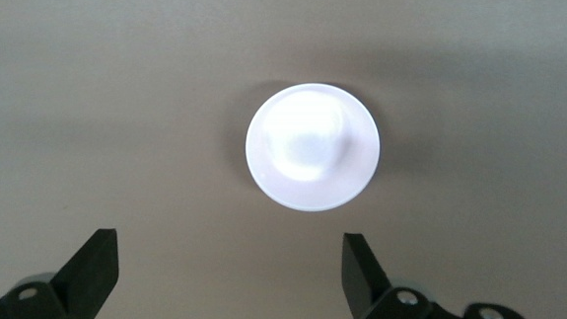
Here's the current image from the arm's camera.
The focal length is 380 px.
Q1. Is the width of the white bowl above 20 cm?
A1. no

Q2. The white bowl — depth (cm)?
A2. 37.8 cm

